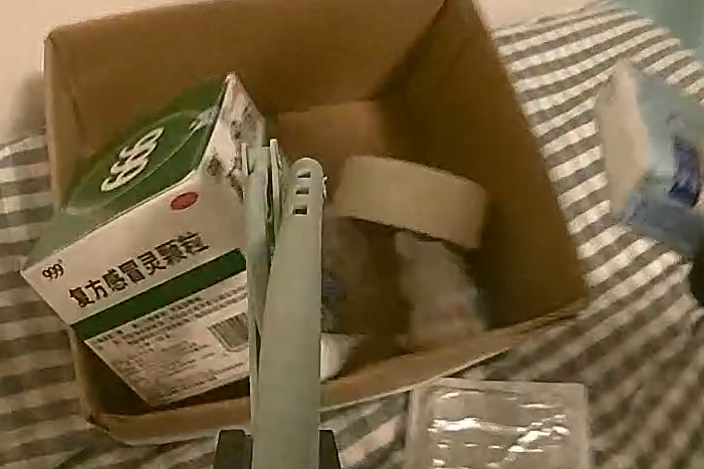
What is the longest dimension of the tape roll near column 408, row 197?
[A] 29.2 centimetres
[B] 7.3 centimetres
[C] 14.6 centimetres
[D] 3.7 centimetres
[B]
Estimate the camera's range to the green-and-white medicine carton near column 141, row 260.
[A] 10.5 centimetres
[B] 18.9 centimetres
[B]
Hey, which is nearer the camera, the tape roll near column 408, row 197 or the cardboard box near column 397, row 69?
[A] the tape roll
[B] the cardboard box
[A]
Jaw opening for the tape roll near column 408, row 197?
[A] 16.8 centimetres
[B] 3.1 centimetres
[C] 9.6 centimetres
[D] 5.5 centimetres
[B]
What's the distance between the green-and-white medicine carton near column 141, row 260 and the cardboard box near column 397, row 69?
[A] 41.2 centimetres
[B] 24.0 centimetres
[B]
